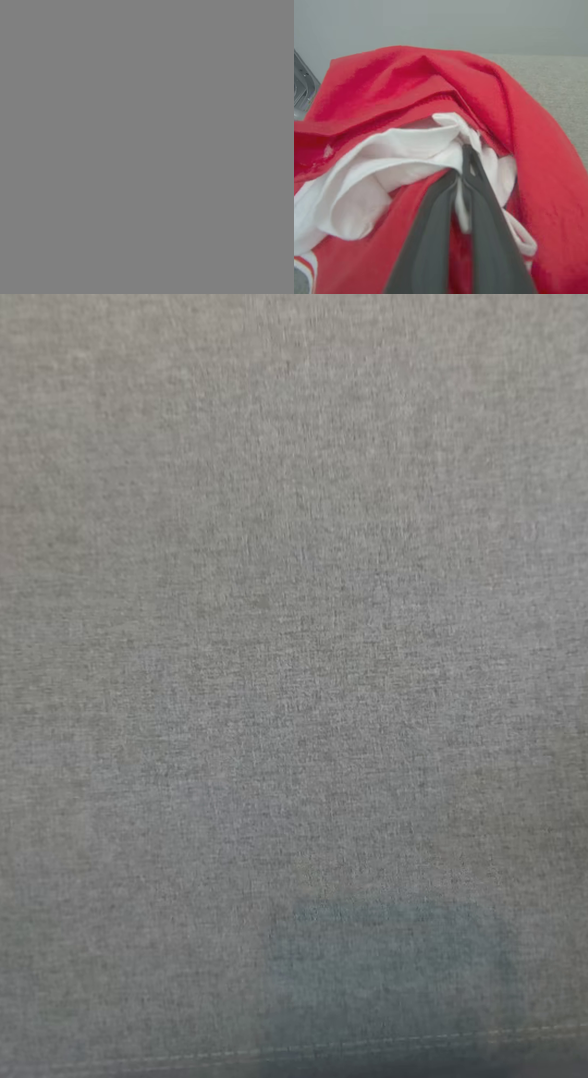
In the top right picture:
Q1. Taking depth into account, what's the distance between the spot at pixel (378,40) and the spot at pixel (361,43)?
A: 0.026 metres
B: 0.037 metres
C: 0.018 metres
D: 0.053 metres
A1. D: 0.053 metres

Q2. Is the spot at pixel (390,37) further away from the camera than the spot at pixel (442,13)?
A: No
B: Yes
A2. B: Yes

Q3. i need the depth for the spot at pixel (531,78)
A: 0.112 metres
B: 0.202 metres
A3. B: 0.202 metres

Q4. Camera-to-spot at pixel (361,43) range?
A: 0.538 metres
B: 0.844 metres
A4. A: 0.538 metres

